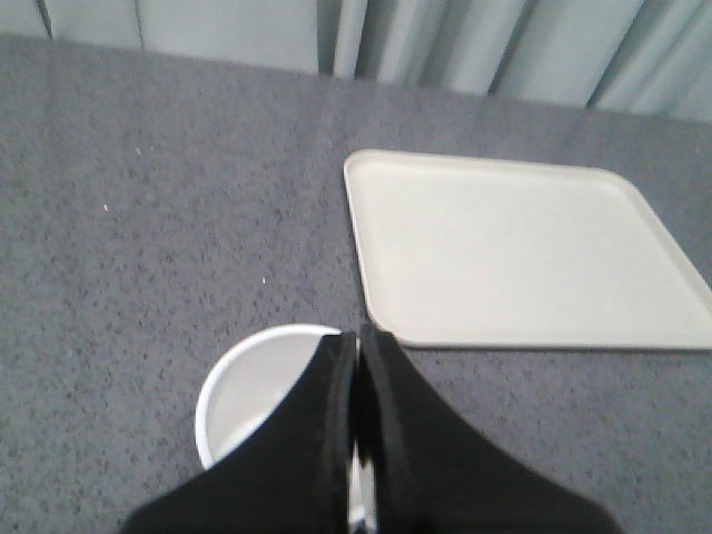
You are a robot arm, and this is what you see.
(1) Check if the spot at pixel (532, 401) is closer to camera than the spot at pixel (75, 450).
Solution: No
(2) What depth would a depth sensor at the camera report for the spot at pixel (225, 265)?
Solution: About 39.0 cm
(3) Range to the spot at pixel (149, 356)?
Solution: About 33.1 cm
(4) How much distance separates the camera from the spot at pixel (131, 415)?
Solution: About 30.4 cm
